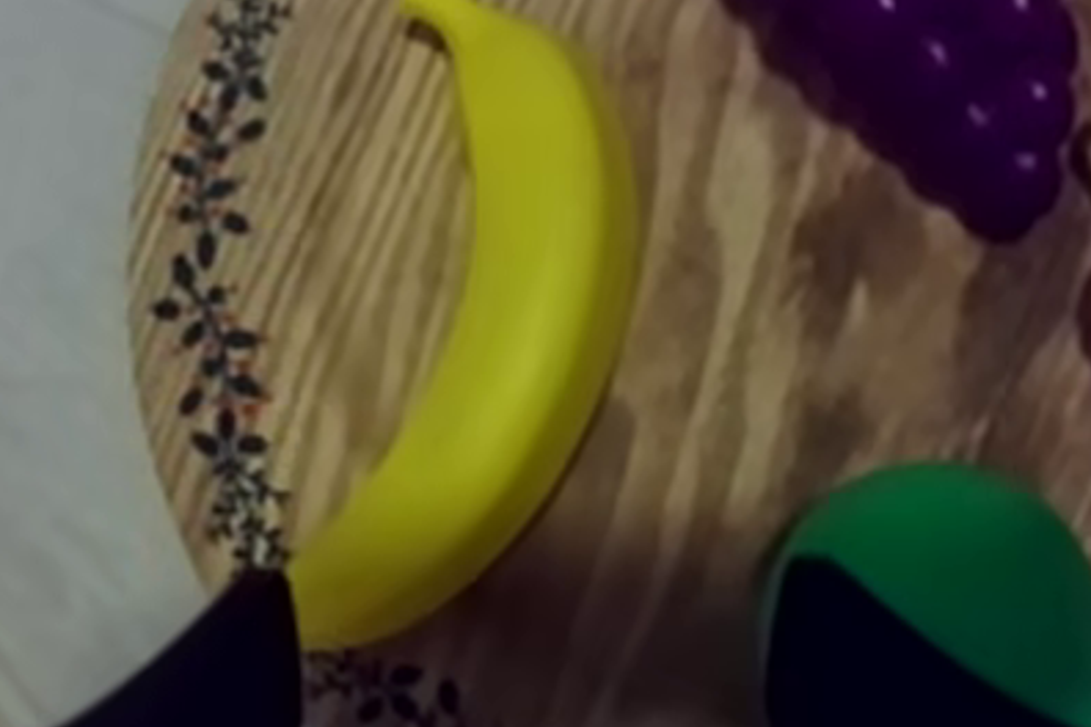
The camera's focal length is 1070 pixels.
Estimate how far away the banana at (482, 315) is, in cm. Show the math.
Physical size ≈ 13.2 cm
Edge pixels: (423, 618), (540, 26)
Size in pixels = √((540 - 423)² + (618 - 26)²) = 603 px
Depth = focal length × physical size / size in pixels = 1070 × 13.2 / 603 = 23.4 cm
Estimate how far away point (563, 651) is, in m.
0.239
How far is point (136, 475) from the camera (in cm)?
27.1
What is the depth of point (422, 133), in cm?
25.7
